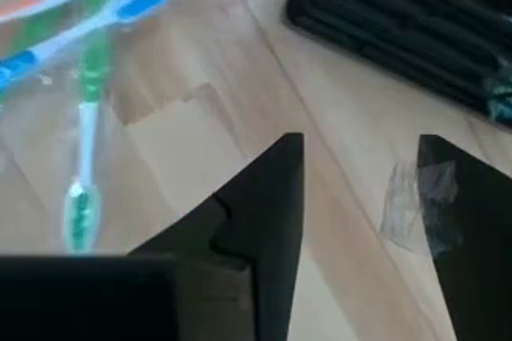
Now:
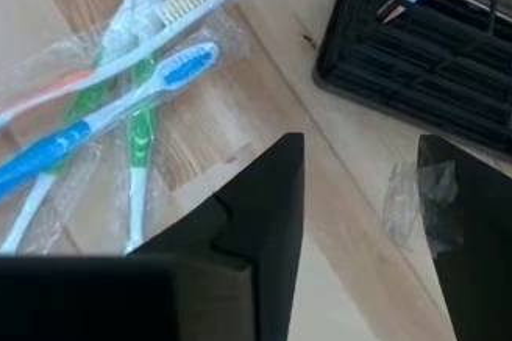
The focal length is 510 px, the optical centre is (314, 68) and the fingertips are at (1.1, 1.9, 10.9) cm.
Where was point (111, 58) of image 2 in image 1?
out of view
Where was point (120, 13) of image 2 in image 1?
out of view
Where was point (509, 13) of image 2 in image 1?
out of view
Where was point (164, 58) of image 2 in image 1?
out of view
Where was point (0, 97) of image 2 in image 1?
out of view
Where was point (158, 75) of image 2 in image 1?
[113, 7]
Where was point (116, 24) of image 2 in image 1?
out of view
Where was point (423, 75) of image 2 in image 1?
[397, 30]
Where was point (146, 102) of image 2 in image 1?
[99, 34]
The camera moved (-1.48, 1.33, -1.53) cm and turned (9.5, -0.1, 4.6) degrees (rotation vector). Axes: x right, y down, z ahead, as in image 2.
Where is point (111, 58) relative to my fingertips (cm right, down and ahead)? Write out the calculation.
Same point in image 1: out of view, so can't triangulate
Estimated depth: about 23.6 cm
Right of the camera = (x - centre x) * depth / focal length = (111 - 314) * 23.6 / 510 = -9.4 cm
Down from the camera = (y - centre y) * depth / focal length = (58 - 68) * 23.6 / 510 = -0.5 cm
Offset = (right, down, depth) - fingertips = (-9.4, -0.5, 23.6) - (1.1, 1.9, 10.9) = (-10.5, -2.4, 12.7) cm
Would closing now pinch that exact spot? no
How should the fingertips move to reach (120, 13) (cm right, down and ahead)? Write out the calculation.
Same point in image 1: out of view, so can't triangulate
Estimated depth: about 24.4 cm
Right of the camera = (x - centre x) * depth / focal length = (120 - 314) * 24.4 / 510 = -9.3 cm
Down from the camera = (y - centre y) * depth / focal length = (13 - 68) * 24.4 / 510 = -2.6 cm
Offset = (right, down, depth) - fingertips = (-9.3, -2.6, 24.4) - (1.1, 1.9, 10.9) = (-10.4, -4.5, 13.5) cm
Would closing now pinch that exact spot? no
